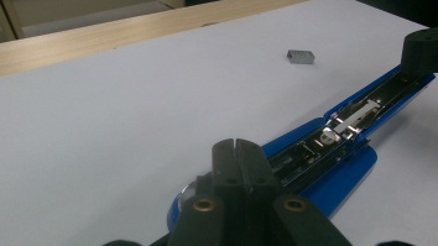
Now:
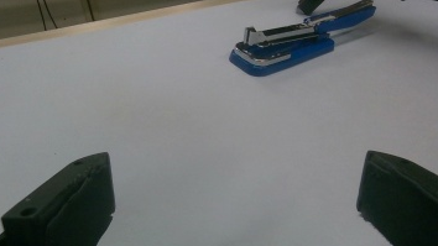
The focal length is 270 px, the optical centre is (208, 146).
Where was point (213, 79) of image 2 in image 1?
out of view
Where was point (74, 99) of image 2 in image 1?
out of view
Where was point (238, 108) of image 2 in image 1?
out of view
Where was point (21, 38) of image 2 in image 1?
out of view
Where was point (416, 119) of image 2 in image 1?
out of view
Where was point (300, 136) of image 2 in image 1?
out of view
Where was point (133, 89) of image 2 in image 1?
out of view
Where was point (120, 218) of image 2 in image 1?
out of view
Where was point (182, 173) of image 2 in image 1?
out of view
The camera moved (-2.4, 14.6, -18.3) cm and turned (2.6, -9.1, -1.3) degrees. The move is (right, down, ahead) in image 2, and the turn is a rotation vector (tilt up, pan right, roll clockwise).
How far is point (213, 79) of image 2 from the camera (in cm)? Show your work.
Same point in image 1: out of view, so can't triangulate
Depth by eye ≈ 28.4 cm
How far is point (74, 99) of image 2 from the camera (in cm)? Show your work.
Same point in image 1: out of view, so can't triangulate
Depth by eye ≈ 25.5 cm
